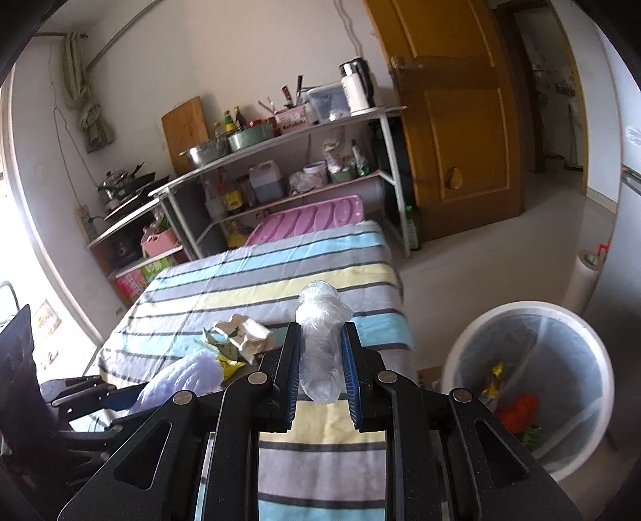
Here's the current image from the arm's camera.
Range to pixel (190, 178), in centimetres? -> 98.1 cm
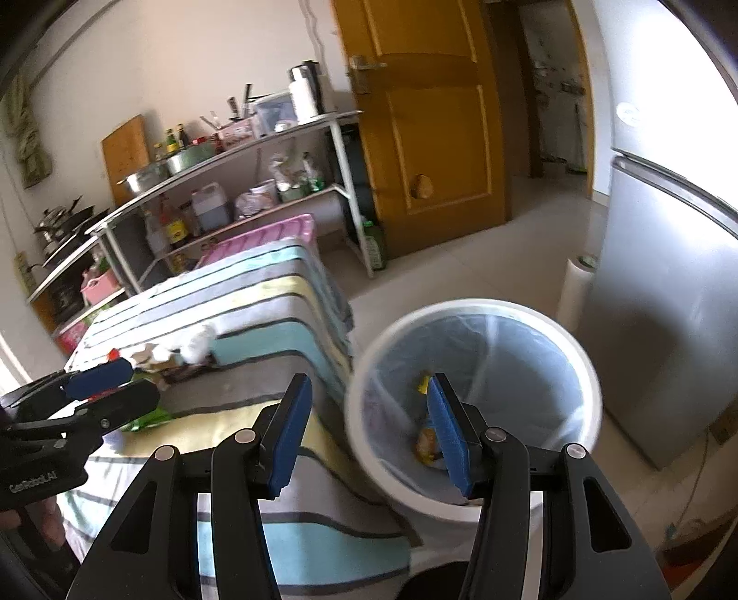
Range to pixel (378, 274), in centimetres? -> 129.9 cm
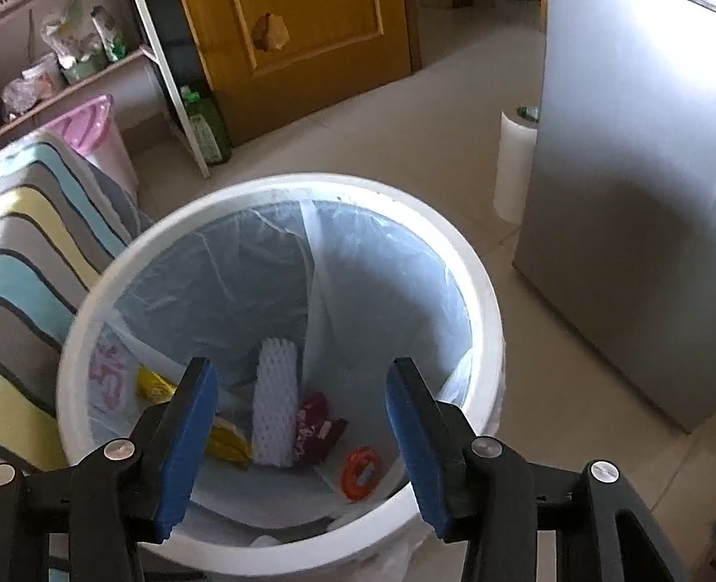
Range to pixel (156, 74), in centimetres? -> 115.0 cm
